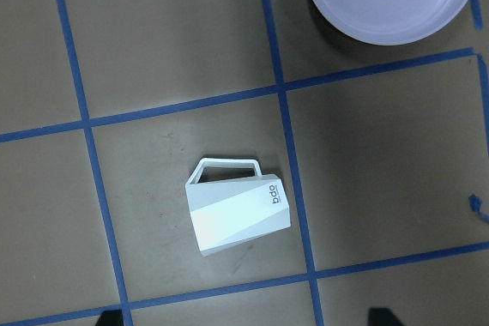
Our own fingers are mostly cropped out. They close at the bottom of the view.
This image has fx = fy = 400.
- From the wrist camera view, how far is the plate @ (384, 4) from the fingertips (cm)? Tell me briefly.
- 43.3cm from the fingertips.
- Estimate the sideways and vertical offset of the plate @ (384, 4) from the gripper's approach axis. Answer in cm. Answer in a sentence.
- You'd move 18.4cm to the right and 21.9cm up.
